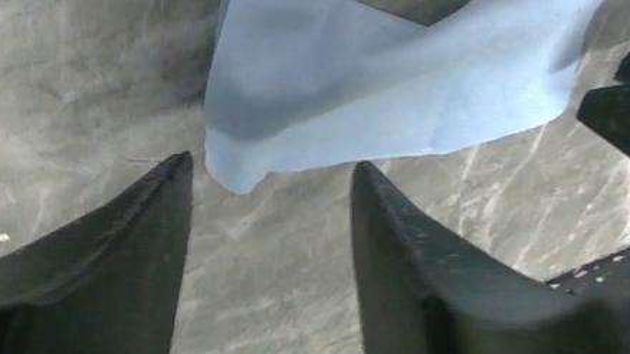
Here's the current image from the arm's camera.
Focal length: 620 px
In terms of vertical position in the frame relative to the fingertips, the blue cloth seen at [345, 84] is further up.
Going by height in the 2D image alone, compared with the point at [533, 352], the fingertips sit higher.
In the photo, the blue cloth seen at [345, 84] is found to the right of the gripper.
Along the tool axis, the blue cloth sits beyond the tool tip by 3.1 cm.
